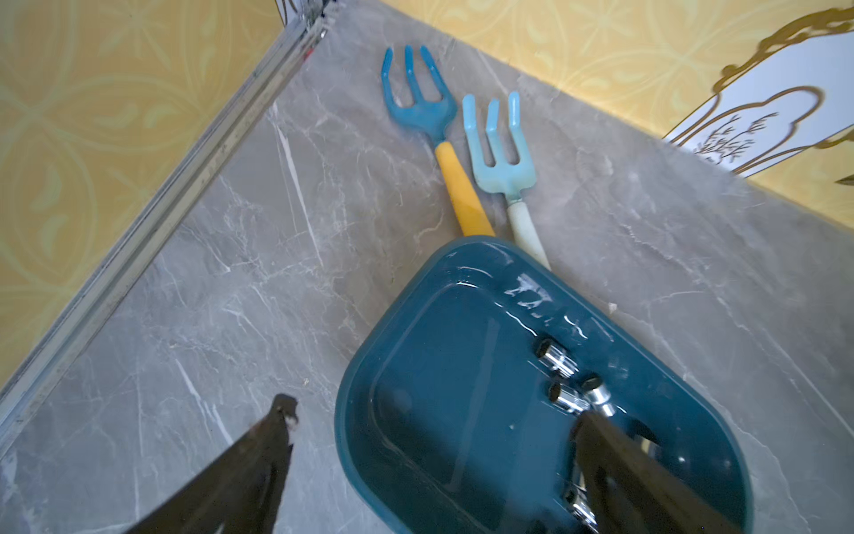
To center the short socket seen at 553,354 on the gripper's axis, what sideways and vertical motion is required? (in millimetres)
right by 100mm, then down by 85mm

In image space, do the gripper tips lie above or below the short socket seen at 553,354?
below

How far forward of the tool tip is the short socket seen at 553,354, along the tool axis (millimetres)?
approx. 119mm

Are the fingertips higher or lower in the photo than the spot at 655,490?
higher

